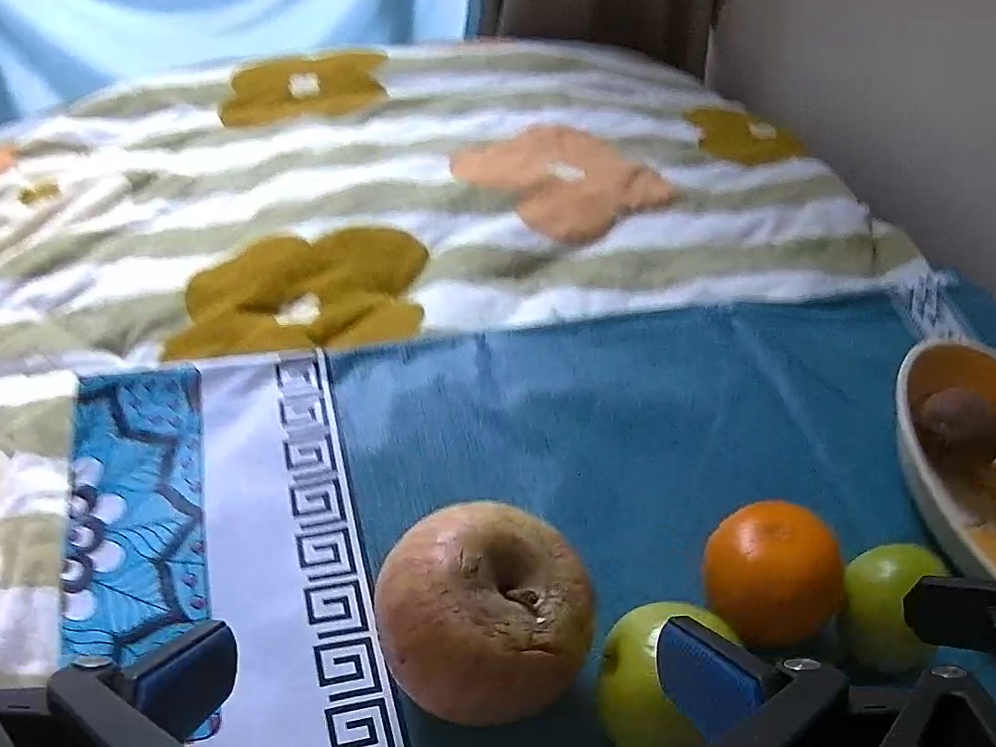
**Question:** If you counted objects on each side of the photo's vertical midline, which side's count, left or right, would leave out the green fruit at pixel x=877, y=636?
**Answer:** left

**Question:** A sideways reach starts at the brown fruit at pixel x=481, y=595 and ends at the green fruit at pixel x=877, y=636. Which image direction is that, left or right?
**Answer:** right

**Question:** If the orange fruit at pixel x=772, y=566 and the brown fruit at pixel x=481, y=595 traded places, would the brown fruit at pixel x=481, y=595 then be on the left or right of the orange fruit at pixel x=772, y=566 in the photo?
**Answer:** right

**Question:** To move the orange fruit at pixel x=772, y=566 farther from the middle of the picture, which way would it have to go, right or left?
**Answer:** right

